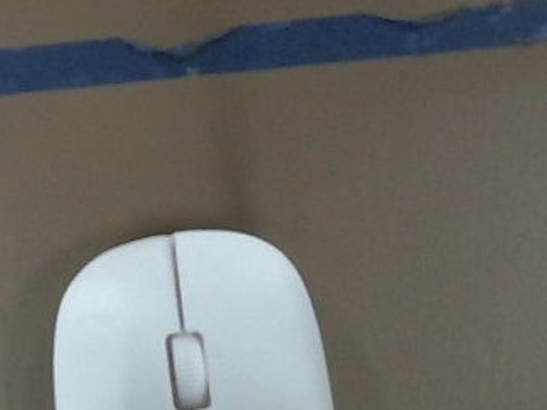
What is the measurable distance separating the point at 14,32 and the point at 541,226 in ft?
0.41

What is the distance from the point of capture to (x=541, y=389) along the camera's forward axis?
18.3 cm

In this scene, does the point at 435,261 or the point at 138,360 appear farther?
the point at 435,261

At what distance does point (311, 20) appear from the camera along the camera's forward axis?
17.5 cm

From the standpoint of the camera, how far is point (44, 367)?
173 mm

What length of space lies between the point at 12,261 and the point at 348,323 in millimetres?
78

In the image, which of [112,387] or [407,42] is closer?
[112,387]

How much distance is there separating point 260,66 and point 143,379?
0.238ft

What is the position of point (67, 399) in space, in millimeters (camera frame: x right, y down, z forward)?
(-42, 40, 154)

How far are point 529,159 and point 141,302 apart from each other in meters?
0.09

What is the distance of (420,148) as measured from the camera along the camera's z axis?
178 mm

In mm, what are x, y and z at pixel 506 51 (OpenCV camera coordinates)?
(51, -34, 179)

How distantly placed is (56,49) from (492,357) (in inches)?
4.75

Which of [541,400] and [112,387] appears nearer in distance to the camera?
[112,387]

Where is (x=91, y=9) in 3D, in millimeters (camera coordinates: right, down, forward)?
(-40, -43, 171)

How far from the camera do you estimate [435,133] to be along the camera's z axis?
7.02 inches

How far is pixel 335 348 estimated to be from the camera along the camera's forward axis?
179 mm

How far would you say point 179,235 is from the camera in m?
0.16

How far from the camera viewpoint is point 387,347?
180mm

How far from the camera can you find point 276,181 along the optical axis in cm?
17.6

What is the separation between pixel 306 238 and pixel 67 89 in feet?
0.21
